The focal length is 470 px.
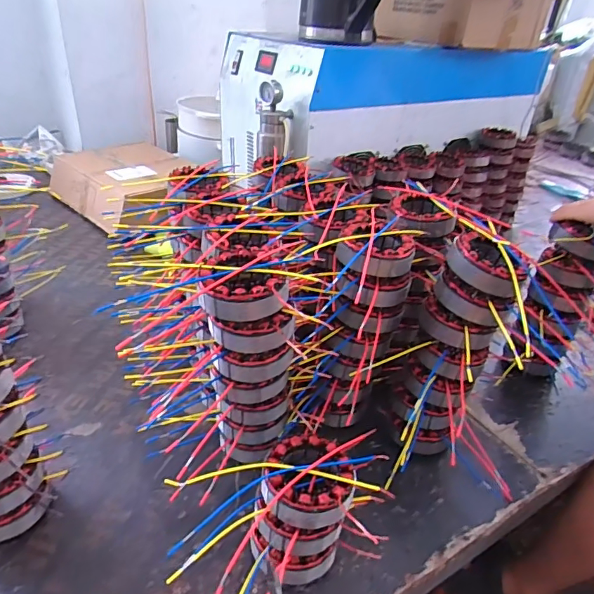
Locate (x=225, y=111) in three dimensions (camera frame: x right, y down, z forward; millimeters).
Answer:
(-170, -444, 1126)

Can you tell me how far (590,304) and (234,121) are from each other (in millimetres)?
825

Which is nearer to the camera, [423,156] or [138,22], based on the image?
[423,156]

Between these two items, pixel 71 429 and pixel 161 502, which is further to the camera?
pixel 71 429

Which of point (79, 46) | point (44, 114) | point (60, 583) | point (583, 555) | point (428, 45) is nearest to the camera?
point (60, 583)

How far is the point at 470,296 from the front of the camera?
514 mm

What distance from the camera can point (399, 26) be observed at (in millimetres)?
1073

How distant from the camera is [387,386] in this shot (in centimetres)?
61.4

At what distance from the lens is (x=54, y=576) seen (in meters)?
0.45

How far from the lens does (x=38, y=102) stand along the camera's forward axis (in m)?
1.78

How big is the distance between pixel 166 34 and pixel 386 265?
1.35 metres

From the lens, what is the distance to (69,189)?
115.8cm

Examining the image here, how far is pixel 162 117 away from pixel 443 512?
1.43m

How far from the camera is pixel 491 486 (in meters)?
0.55

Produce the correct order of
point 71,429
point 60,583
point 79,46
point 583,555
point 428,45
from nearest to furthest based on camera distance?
point 60,583, point 71,429, point 583,555, point 428,45, point 79,46

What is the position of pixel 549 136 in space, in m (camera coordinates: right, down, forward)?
(1.131, -0.719, 2.109)

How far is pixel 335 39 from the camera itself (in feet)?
2.98

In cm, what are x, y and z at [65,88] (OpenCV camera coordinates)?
(-70.6, -63.5, 143.6)

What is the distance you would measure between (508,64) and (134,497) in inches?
45.30

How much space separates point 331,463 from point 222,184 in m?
0.40

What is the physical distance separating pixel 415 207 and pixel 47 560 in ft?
1.94

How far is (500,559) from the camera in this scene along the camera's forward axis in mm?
776
